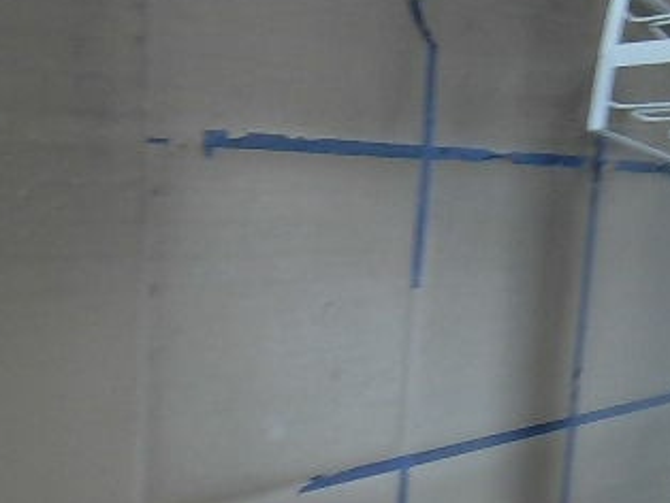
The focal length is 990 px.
Which is further into the scene, the spot at column 222, row 448 or the spot at column 52, row 201?
A: the spot at column 52, row 201
B: the spot at column 222, row 448
Answer: B
What's the straight distance from the spot at column 188, row 293 over to the spot at column 470, row 1?
A: 5.9 inches
B: 4.0 inches
C: 13.1 inches
D: 8.8 inches
Answer: C
Need to know the nearer one: the spot at column 496, row 11 or the spot at column 188, row 293.
A: the spot at column 496, row 11
B: the spot at column 188, row 293
Answer: B
